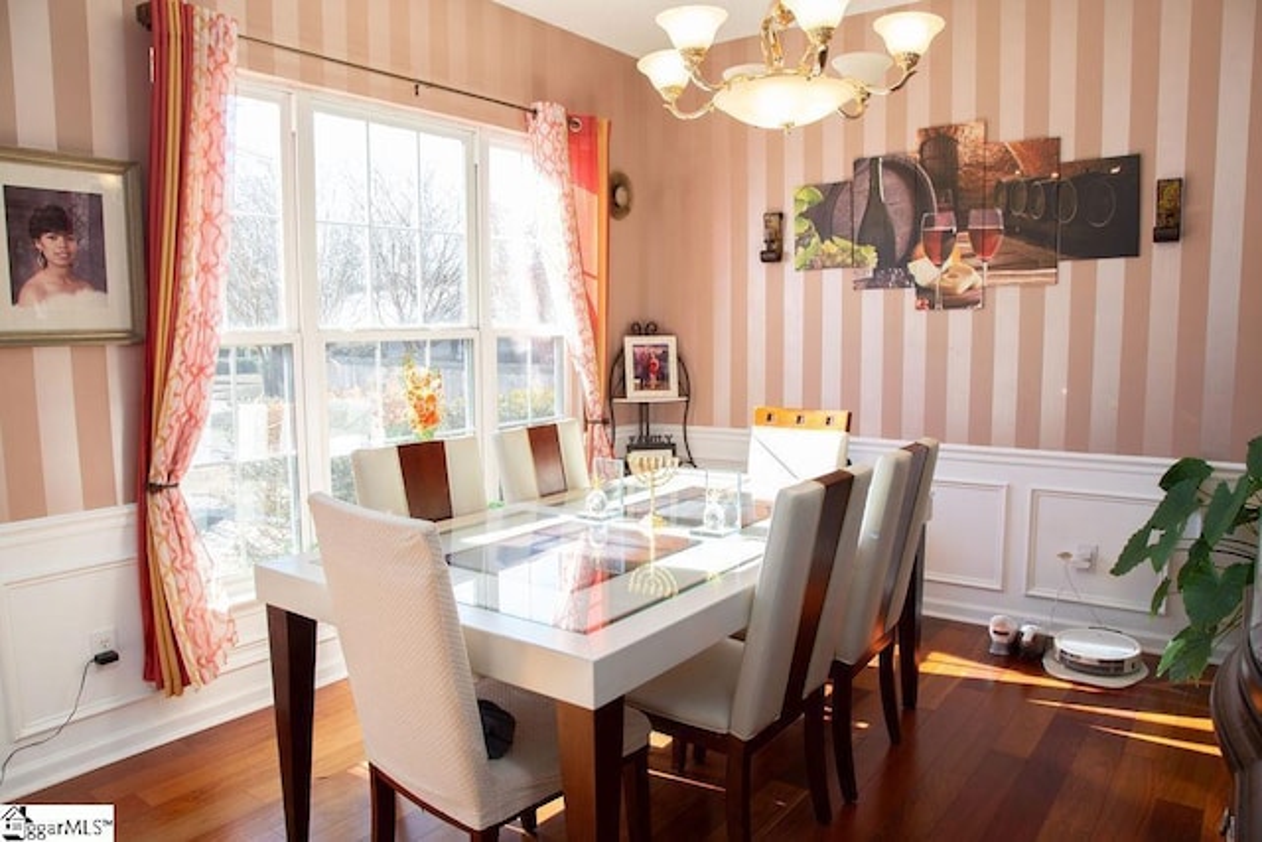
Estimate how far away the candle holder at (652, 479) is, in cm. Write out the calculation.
Edges: (640, 449), (661, 526)
Actual size ≈ 25.3 cm
Size in pixels = √((661 - 640)² + (526 - 449)²) = 80 px
Focal length ≈ 920 px
Distance = focal length × actual size / size in pixels = 920 × 25.3 / 80 = 290.9 cm
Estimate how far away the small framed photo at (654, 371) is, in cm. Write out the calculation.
Edges: (651, 334), (652, 400)
Actual size ≈ 34.9 cm
Size in pixels = √((652 - 651)² + (400 - 334)²) = 66 px
Distance = focal length × actual size / size in pixels = 920 × 34.9 / 66 = 486.5 cm
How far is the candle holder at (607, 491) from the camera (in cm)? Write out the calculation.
Edges: (607, 457), (603, 519)
Actual size ≈ 20.2 cm
Size in pixels = √((607 - 603)² + (519 - 457)²) = 62 px
Distance = focal length × actual size / size in pixels = 920 × 20.2 / 62 = 299.7 cm
